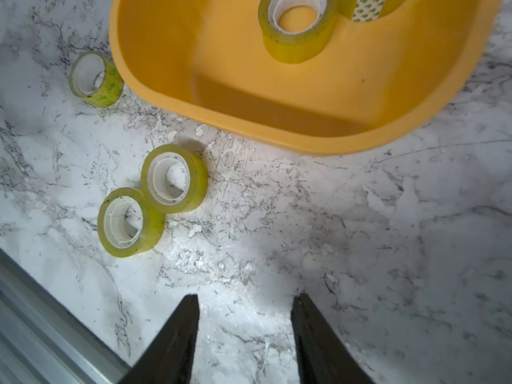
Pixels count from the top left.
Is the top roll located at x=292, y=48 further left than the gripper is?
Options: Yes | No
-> No
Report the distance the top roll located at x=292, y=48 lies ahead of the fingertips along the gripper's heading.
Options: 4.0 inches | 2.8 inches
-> 4.0 inches
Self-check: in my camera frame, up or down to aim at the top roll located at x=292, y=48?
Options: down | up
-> up
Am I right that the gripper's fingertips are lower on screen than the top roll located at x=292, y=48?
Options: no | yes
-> yes
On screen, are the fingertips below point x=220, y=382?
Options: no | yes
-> no
